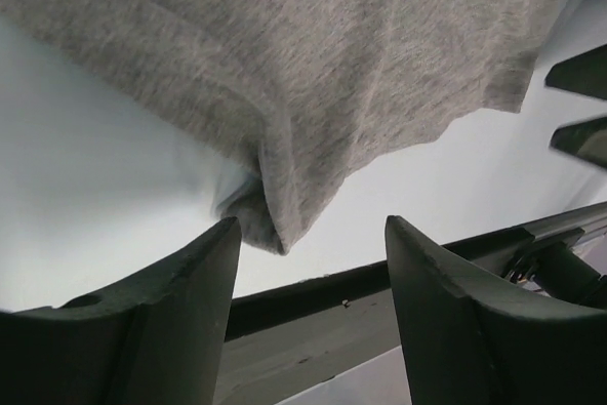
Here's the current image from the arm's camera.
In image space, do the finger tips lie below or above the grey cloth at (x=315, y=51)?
below
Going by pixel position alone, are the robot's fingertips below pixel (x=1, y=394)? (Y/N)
N
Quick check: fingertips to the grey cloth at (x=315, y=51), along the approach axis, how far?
4.2 centimeters
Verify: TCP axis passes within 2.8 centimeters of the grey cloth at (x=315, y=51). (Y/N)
N
